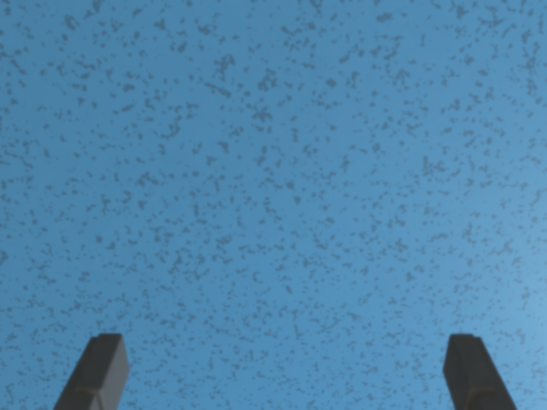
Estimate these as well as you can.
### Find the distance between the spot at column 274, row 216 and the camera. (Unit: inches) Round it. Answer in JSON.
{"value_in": 8}

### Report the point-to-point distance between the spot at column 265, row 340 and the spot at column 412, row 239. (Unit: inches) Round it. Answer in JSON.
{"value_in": 3}

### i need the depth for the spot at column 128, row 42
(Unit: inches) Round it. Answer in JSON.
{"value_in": 7}

